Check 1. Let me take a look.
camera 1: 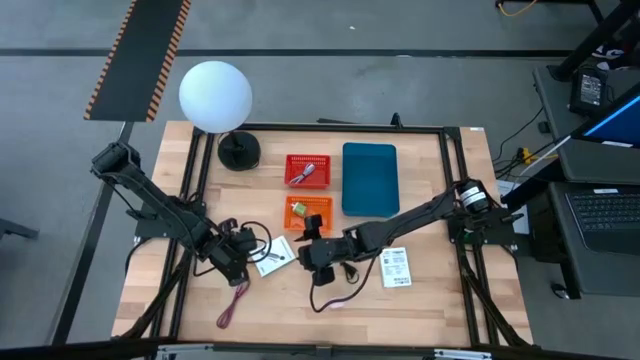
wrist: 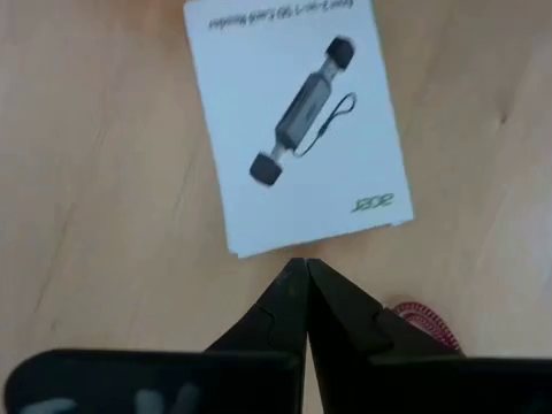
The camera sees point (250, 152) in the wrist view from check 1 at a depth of 163 mm.
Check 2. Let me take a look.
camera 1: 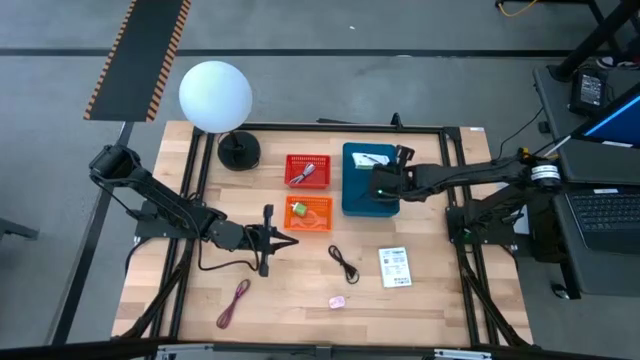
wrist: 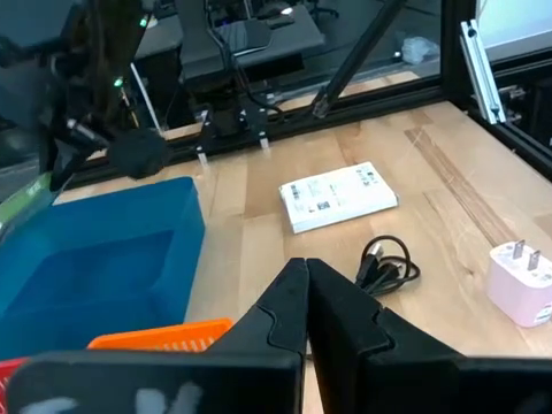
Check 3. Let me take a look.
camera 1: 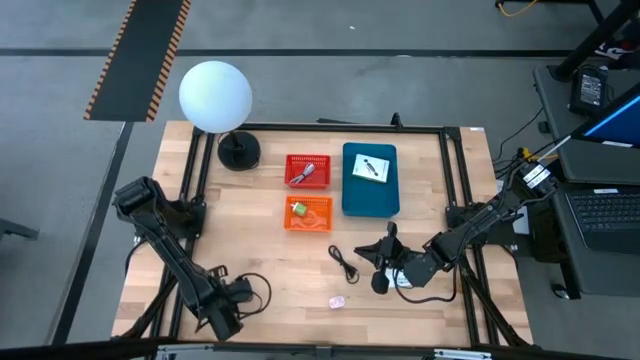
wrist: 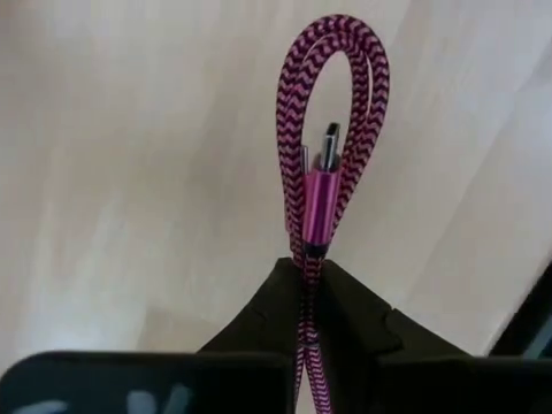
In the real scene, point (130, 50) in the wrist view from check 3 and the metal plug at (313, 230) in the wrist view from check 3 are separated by 80 mm, point to point.
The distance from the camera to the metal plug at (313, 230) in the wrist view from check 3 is 90 mm.
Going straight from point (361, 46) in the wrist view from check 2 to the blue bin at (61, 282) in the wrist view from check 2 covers 516 mm.
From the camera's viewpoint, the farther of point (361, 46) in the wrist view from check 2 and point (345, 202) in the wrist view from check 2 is point (361, 46) in the wrist view from check 2.
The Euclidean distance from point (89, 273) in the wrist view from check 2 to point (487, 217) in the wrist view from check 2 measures 444 mm.
